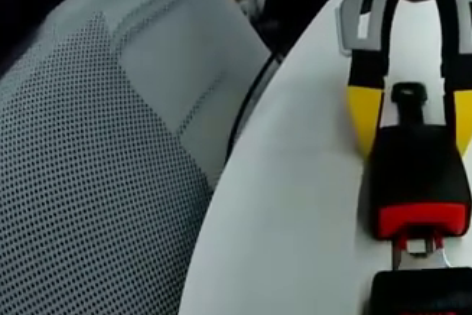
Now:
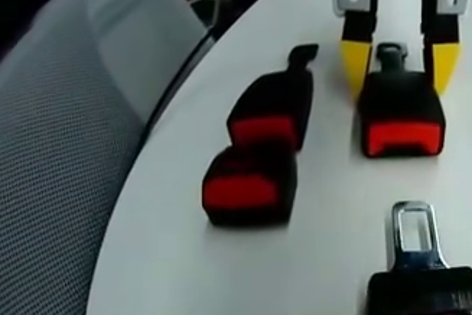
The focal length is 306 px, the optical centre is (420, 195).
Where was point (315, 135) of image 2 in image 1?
hidden
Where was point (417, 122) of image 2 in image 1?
moved
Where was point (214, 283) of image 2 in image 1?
out of view
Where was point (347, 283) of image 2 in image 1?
out of view
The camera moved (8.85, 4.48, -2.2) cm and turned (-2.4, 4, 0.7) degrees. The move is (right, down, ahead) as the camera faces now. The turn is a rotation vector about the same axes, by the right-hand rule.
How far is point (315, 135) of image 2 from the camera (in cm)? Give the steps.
Match in image 1: hidden, so can't triangulate
Depth by eye ≈ 20.1 cm
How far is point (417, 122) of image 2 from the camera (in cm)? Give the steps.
Match in image 1: it moved, so can't triangulate
Depth by eye ≈ 17.4 cm
